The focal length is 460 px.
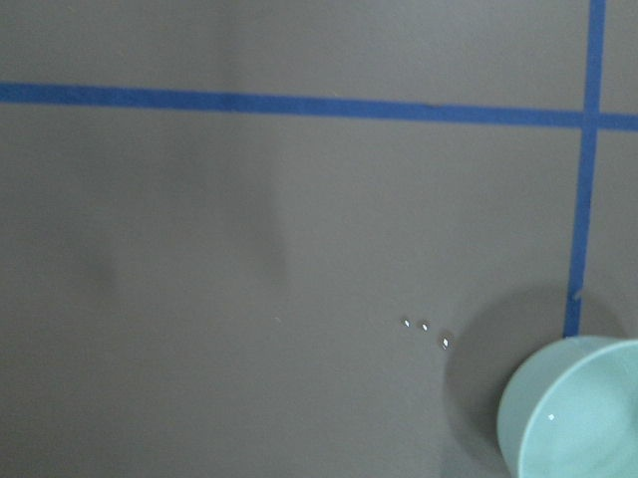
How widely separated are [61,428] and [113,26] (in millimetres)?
213

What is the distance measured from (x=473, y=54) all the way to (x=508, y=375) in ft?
0.613

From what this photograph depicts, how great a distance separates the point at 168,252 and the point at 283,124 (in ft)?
0.299

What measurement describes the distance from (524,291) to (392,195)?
9.9cm

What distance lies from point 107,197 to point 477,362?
0.226m

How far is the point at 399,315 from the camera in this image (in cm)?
26.3

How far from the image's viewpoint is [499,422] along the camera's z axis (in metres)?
0.264

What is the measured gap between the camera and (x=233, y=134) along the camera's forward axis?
9.54 inches

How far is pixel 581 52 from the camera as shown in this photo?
0.262 m

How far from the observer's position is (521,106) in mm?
260

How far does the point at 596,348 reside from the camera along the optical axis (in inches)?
9.25

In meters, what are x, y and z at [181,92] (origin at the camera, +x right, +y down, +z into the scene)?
(-0.070, -0.077, 0.238)

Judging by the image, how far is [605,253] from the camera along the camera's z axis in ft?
0.905

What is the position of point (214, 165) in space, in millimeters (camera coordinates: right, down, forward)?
(-55, -40, 243)

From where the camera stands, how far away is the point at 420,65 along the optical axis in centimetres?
25.1

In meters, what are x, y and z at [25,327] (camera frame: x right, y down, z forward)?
(-0.154, 0.045, 0.242)

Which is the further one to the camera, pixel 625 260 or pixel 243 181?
pixel 625 260

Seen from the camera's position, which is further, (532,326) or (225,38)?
(532,326)

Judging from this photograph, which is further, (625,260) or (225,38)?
(625,260)

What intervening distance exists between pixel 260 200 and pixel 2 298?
143 millimetres

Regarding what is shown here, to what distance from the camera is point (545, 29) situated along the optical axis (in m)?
0.258
